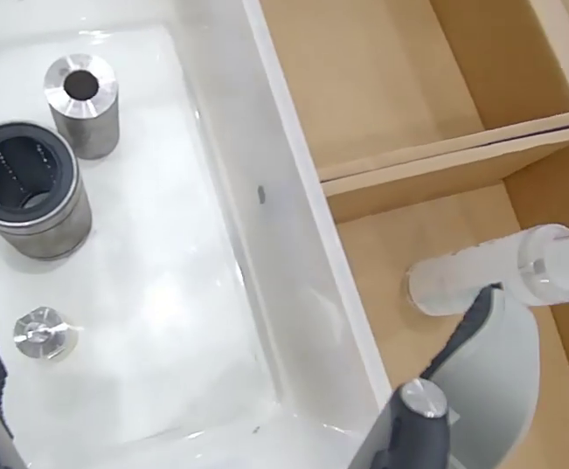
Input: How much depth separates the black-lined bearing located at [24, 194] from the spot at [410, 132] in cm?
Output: ~10.8 centimeters
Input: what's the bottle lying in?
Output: a cardboard box compartment
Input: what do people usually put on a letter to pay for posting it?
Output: a postage stamp
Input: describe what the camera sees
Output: A white plastic bin holding a few metal cylindrical parts sits beside a divided cardboard box with a clear-looking bottle in it, and gripper fingers show at the bottom edge.
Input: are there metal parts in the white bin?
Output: yes, there are
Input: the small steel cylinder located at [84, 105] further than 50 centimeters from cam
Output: nope
